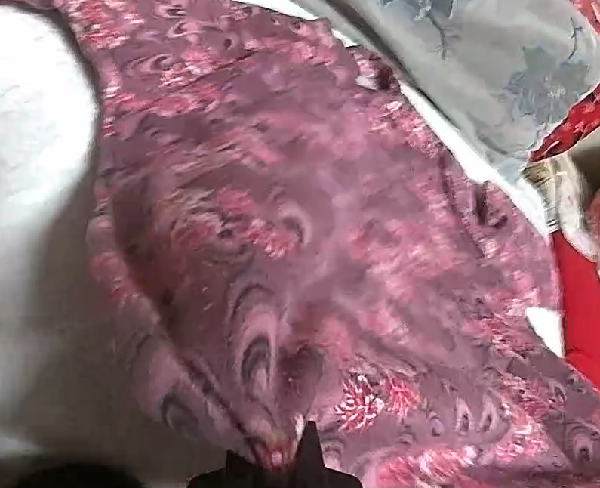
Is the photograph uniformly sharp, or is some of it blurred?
Some of it is blurred, notably the middle of the patterned fabric.
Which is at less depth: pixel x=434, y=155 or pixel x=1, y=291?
pixel x=1, y=291
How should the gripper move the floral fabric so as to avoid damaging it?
Pull gently and slowly, avoiding snags.
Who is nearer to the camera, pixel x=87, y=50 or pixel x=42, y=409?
pixel x=42, y=409
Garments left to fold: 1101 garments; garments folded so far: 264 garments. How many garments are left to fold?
1101 garments
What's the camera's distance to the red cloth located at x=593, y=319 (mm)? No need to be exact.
833 mm
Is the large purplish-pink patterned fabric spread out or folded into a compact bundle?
It is spread out, with some creases and gathers.
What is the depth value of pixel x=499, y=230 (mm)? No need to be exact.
567 mm
